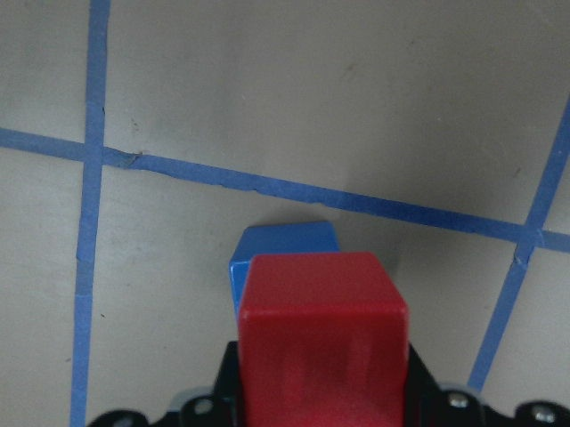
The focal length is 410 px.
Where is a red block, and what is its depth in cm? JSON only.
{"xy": [323, 316], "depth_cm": 12.0}
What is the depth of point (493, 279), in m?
0.23
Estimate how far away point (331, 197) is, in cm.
22.1
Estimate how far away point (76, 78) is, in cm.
20.9
